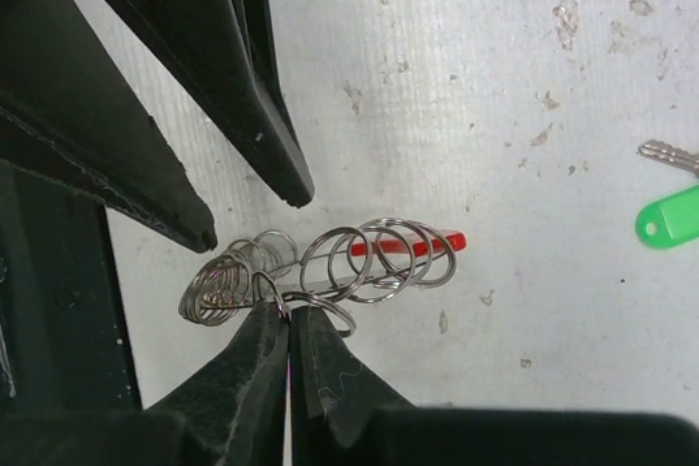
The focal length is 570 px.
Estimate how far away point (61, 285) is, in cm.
28.5
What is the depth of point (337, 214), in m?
0.270
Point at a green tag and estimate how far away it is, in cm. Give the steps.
Pixel: (684, 216)
Opposite edges: (681, 191), (698, 236)
Size in the image = sqrt((698 - 681)**2 + (236 - 191)**2) = 48 px
Actual size ~ 2.2 cm
Distance = focal length * actual size / size in the image = 570 * 2.2 / 48 = 26.1 cm
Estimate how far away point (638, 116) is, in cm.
25.4
